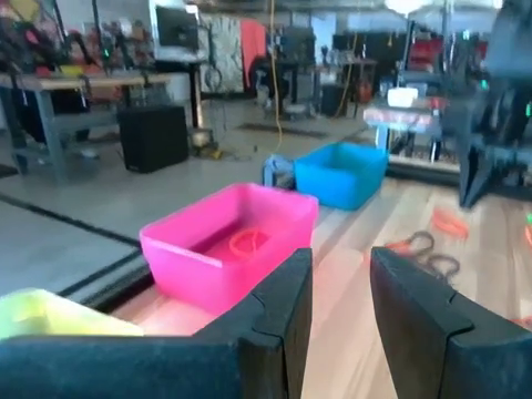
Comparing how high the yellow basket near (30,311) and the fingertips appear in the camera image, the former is lower.
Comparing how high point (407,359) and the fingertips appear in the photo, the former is lower.
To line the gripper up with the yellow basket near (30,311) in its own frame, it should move 21.1 centimeters to the left and 10.3 centimeters down.
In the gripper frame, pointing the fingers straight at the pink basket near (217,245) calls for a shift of 13.4 centimeters to the left and 15.4 centimeters down.
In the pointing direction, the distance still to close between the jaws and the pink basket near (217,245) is 32.0 centimeters.
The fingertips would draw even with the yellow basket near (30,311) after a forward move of 11.3 centimeters.
